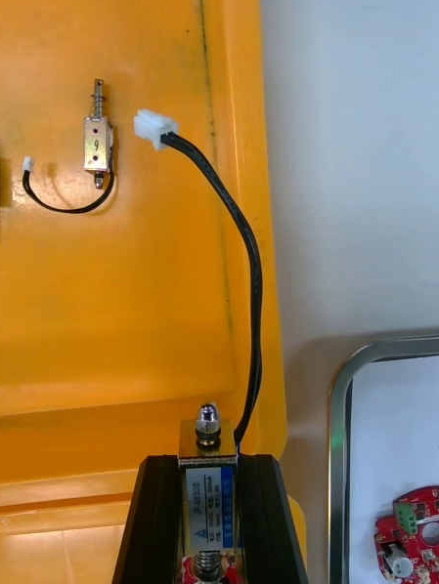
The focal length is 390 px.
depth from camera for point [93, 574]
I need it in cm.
29.7 centimeters
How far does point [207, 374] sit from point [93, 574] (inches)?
7.4 inches
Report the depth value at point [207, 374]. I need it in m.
0.268 meters
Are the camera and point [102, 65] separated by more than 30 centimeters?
Nope
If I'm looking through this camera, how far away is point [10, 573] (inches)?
11.5 inches
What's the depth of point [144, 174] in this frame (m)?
0.237 meters
